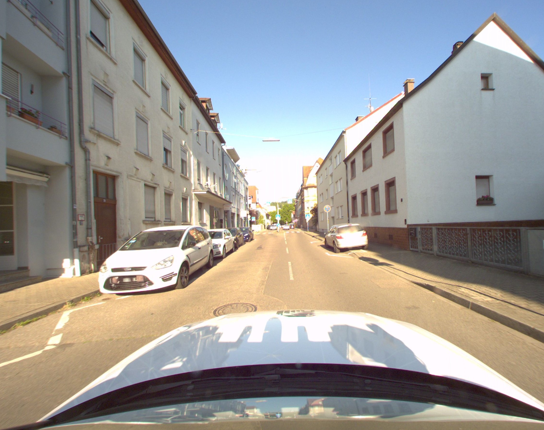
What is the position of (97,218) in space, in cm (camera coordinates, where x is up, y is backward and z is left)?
(-15, -932, 639)

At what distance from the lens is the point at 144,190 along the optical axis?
1222cm

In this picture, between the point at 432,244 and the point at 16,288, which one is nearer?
the point at 16,288

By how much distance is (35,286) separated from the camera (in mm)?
6744

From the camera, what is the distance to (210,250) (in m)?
8.90

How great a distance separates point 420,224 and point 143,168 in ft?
44.4

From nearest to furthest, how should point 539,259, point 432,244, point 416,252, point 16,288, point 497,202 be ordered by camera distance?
point 539,259, point 16,288, point 432,244, point 416,252, point 497,202

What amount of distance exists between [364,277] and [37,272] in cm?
947

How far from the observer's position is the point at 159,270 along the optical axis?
18.3 ft

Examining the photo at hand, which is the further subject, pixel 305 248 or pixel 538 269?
pixel 305 248

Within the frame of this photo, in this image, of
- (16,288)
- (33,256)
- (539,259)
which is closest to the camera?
(539,259)

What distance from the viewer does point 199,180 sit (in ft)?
66.7

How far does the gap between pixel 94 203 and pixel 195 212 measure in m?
9.65

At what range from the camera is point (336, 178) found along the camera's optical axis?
81.3ft

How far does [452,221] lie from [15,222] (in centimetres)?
1670

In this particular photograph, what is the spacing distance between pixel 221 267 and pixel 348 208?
1437 centimetres

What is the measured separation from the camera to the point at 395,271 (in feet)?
22.7

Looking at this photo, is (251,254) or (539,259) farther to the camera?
(251,254)

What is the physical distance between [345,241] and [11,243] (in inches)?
476

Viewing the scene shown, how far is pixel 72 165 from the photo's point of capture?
7.99 meters

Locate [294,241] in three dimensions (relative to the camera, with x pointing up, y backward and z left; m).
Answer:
(-2.36, -20.77, -2.11)

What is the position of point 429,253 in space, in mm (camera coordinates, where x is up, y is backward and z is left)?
(-1547, -8991, -6510)

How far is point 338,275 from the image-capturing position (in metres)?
6.61
